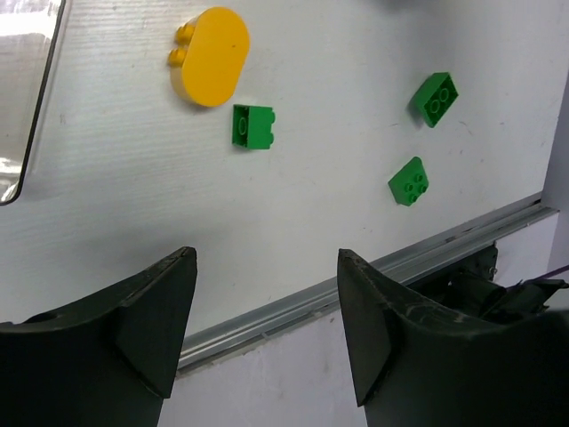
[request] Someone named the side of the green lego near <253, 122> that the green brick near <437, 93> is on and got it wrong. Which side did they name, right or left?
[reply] left
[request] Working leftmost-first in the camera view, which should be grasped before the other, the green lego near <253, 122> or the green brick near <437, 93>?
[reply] the green lego
